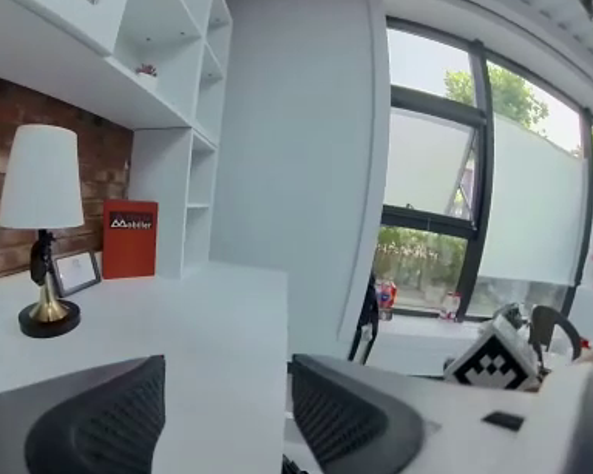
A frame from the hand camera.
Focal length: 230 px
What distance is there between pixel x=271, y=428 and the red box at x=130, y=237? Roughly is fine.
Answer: 66 centimeters
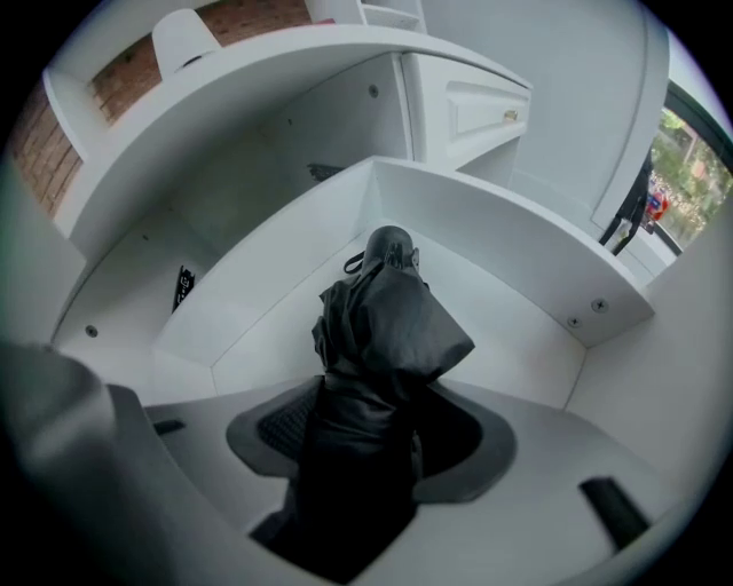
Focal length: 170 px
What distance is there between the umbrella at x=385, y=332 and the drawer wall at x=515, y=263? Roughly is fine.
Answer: 12 centimeters
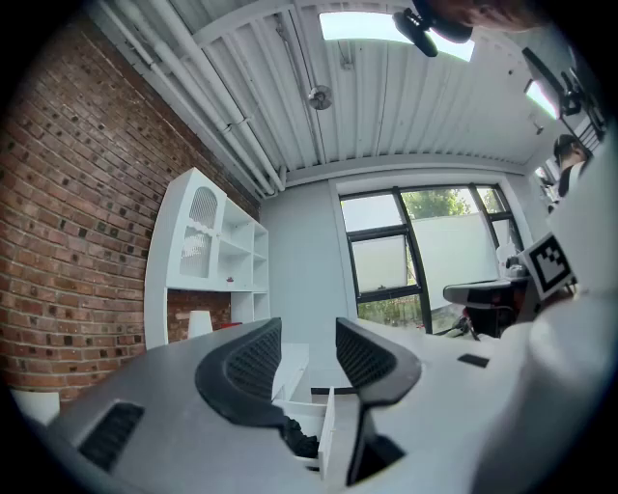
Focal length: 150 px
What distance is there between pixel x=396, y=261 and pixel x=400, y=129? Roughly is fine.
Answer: 188 centimeters
